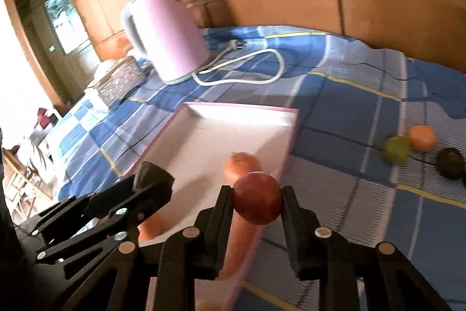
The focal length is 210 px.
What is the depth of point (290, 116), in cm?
26.7
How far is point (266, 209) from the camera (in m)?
0.102
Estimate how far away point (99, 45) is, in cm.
105.9
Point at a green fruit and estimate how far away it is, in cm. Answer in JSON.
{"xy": [397, 146], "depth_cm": 19.9}
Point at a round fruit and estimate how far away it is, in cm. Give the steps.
Position in the image: (257, 195)
Edges: (257, 171), (257, 224)
Apparent size = 224 - 171 = 53 px
True size ~ 2.8 cm
Depth = focal length * true size / apparent size = 210 * 2.8 / 53 = 11.1 cm
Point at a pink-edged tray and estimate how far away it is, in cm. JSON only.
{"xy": [195, 142], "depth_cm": 30.1}
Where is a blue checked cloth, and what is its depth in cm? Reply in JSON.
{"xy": [341, 184], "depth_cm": 21.1}
